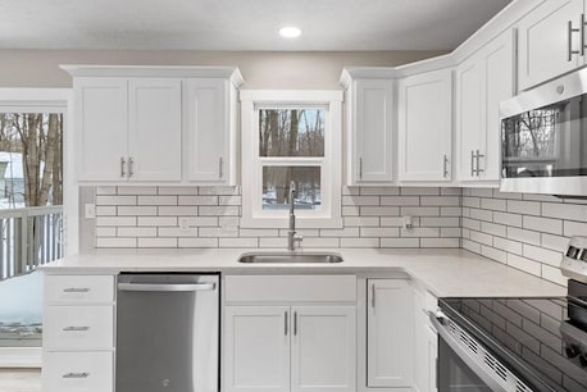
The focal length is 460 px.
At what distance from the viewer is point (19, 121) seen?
3.50m

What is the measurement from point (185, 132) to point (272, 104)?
0.74 m

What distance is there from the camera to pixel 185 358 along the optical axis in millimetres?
2733

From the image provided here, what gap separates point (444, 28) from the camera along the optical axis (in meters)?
2.91

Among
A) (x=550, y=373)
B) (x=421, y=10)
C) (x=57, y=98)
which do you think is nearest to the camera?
(x=550, y=373)

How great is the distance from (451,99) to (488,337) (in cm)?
169

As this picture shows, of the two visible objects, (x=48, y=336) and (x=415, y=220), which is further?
(x=415, y=220)

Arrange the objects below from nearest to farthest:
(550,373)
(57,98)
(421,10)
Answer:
(550,373)
(421,10)
(57,98)

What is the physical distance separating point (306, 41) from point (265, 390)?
2266 mm

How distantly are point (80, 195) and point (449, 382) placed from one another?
280 cm

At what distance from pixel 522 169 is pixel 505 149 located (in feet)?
0.56

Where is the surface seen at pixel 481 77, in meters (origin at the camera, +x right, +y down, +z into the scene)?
(0.99, -0.63, 2.40)

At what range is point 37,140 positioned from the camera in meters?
3.50

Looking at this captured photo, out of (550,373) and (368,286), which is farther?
(368,286)

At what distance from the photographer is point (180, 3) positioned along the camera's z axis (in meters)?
2.48

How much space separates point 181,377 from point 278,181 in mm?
1520

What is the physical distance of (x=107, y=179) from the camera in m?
3.05

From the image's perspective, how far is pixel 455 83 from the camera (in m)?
2.77

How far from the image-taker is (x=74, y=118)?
3.06 meters

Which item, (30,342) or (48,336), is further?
(30,342)

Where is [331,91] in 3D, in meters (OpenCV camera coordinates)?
(0.28, -0.78, 3.41)

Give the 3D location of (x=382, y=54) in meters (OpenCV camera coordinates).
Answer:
(0.66, -1.06, 3.39)

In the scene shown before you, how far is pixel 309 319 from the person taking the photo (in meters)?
2.75
